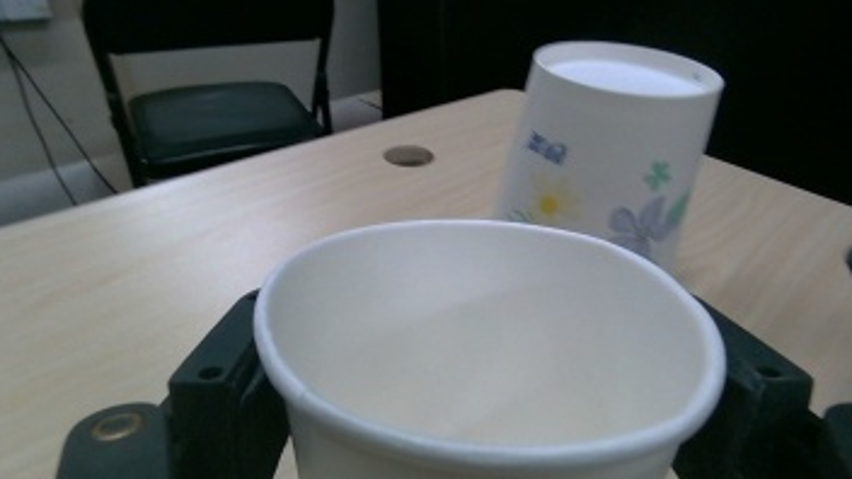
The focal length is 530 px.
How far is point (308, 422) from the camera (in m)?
0.06
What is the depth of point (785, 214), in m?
0.45
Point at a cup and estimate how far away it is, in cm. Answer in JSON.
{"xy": [492, 356], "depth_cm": 10.9}
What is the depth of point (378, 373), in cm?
10.3
